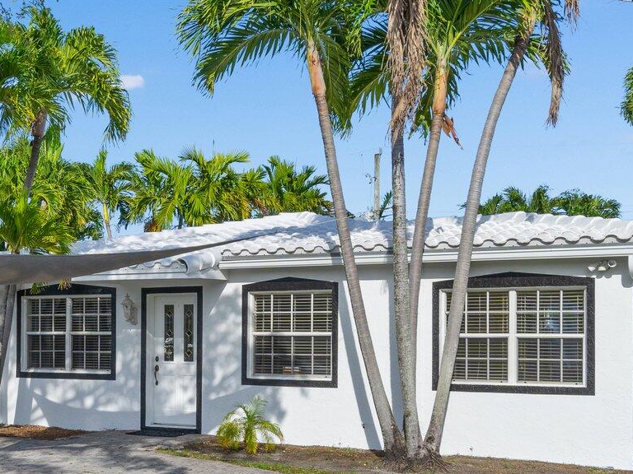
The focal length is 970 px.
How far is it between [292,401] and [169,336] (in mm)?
2294

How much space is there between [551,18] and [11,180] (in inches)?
620

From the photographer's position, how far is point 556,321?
1176 cm

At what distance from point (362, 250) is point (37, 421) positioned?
621 cm

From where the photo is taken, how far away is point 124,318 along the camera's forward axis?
14.3m

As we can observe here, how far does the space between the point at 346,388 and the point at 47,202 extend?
51.1 feet

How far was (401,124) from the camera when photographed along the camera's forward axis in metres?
10.8

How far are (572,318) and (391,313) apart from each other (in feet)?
6.96

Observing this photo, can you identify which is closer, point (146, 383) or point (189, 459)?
point (189, 459)

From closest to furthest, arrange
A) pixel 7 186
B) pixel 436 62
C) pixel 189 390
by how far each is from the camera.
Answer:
pixel 436 62 < pixel 189 390 < pixel 7 186

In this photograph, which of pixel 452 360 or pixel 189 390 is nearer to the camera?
pixel 452 360

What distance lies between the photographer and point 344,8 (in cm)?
1117

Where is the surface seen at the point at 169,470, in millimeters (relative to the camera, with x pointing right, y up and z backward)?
(-1656, -2636, -10655)

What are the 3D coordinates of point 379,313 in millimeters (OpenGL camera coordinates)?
(769, -998, -12524)

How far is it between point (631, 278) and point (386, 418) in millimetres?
3104

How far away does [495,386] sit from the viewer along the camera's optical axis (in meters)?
11.9

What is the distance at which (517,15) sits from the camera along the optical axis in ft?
36.4

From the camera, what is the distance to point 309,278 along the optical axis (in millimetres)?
13020

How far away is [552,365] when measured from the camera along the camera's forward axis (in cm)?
1175

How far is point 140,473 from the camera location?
10.4 metres

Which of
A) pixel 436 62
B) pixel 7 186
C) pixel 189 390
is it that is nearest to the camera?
pixel 436 62

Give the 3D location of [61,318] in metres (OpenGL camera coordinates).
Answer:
(-4.00, -1.28, -14.80)
